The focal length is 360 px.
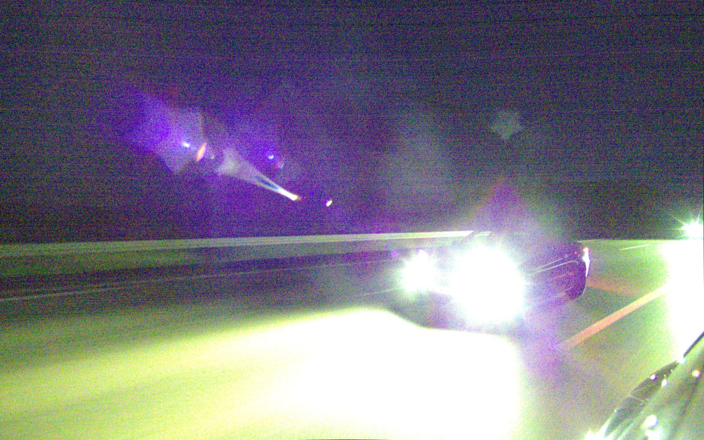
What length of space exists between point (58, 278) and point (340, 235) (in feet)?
34.1

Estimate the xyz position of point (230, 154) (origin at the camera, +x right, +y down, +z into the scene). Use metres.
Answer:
(-5.90, -2.95, 18.36)

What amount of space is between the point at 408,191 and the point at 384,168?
8.53 feet

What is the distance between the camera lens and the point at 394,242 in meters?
19.2

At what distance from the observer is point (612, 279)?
29.6 feet

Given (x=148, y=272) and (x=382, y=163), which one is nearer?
(x=148, y=272)

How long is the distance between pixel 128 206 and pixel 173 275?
9.60 meters

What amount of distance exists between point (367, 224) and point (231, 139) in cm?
861

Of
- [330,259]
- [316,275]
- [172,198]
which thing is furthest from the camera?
[172,198]

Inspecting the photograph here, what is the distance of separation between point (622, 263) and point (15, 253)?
18.7 m

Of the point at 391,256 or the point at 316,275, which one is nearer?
the point at 316,275

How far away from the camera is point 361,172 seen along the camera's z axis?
68.6 ft

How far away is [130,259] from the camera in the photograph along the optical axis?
11.6 metres

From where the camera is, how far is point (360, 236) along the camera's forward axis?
17.7 m

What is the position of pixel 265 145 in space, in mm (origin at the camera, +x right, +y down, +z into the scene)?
(-3904, -3224, 17321)

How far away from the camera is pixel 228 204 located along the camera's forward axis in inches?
747

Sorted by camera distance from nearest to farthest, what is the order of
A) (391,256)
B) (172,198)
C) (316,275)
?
(316,275)
(391,256)
(172,198)

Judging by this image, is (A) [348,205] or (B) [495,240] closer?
(B) [495,240]

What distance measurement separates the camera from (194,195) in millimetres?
16893

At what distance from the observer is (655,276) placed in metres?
9.44

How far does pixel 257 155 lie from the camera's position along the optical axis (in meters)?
17.3

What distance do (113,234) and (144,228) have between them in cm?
127

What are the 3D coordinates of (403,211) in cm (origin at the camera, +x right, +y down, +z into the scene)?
(377, -30, 2452)
